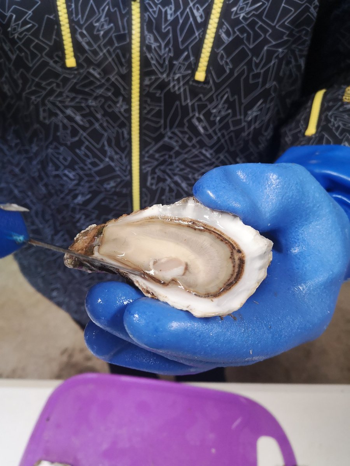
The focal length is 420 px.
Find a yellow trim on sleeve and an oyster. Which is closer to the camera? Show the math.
Yellow trim on sleeve: at (315, 113), depth ≈ 27.6 cm
Oyster: at (180, 256), depth ≈ 24.1 cm
Depths: 24.1 < 27.6
Closer: oyster
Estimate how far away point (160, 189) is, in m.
0.33
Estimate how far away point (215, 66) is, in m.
0.27
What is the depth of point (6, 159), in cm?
31.9
